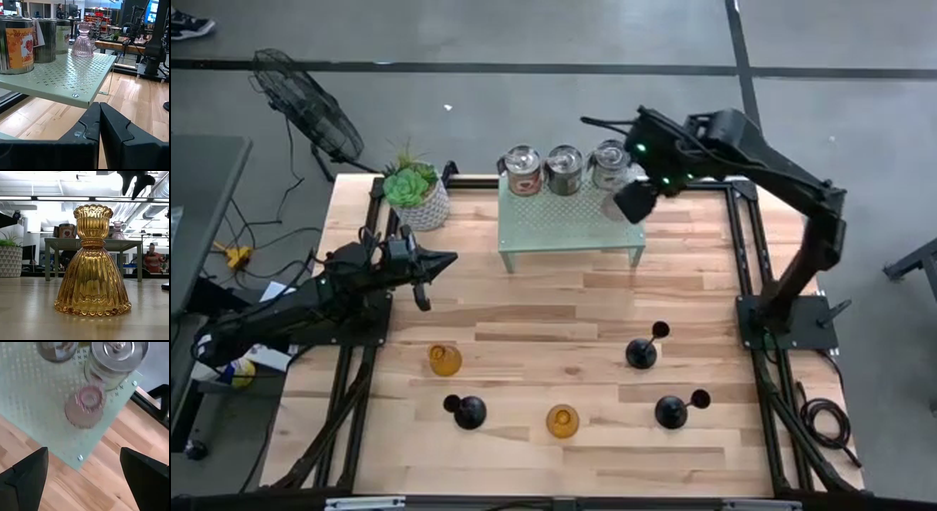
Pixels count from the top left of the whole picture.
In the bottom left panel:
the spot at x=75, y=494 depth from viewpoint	41 centimetres
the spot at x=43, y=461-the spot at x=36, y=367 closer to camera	the spot at x=43, y=461
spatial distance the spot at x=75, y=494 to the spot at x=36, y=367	32 centimetres
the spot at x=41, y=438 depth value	27 centimetres
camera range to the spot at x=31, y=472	7 centimetres
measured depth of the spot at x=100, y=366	21 centimetres
